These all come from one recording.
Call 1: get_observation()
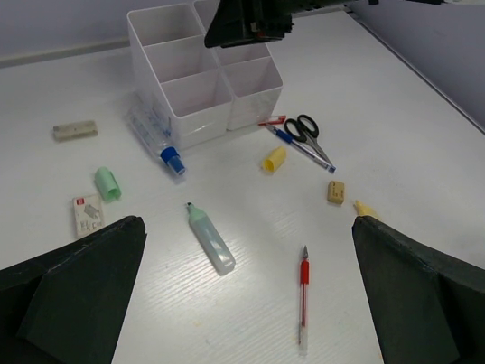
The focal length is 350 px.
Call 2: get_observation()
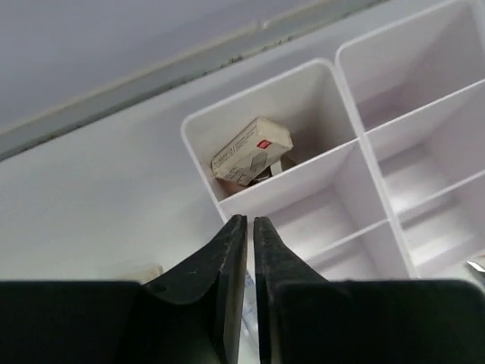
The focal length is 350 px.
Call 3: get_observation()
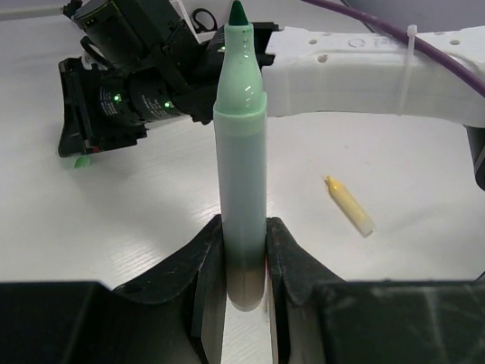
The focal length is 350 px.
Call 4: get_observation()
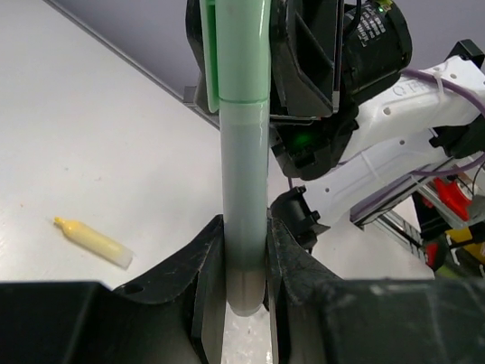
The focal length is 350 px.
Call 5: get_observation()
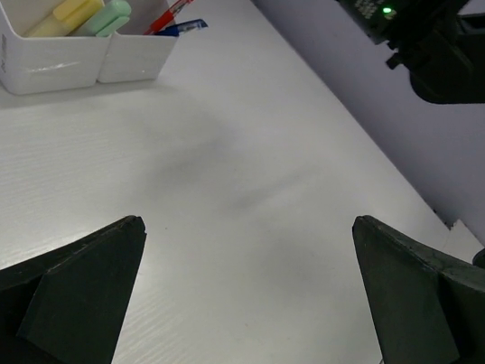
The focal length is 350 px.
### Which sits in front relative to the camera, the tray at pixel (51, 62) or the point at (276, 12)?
Going with the tray at pixel (51, 62).

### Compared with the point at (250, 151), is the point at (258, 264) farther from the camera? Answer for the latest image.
no

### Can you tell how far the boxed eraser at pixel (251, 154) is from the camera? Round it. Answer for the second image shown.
24 cm or so.

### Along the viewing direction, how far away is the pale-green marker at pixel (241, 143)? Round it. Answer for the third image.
The camera is 9 cm from the pale-green marker at pixel (241, 143).

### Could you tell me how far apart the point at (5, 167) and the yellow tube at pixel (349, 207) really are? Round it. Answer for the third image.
Approximately 45 cm.

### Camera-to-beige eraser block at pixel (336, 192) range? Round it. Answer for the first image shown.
Roughly 52 cm from the viewpoint.

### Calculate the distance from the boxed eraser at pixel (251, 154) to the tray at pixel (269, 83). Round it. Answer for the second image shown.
It's about 5 cm.

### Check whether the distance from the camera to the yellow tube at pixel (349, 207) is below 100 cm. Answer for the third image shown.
yes

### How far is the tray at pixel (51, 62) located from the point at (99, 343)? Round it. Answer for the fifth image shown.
About 32 cm, straight-line.

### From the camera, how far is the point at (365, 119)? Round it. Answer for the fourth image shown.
Roughly 31 cm from the viewpoint.

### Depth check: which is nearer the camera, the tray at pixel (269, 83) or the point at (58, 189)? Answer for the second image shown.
It looks like the tray at pixel (269, 83) is nearer.

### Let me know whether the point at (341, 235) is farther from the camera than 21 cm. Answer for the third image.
yes

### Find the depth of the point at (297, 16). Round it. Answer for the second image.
Maybe 38 cm.

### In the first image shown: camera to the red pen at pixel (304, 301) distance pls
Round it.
Roughly 43 cm from the viewpoint.

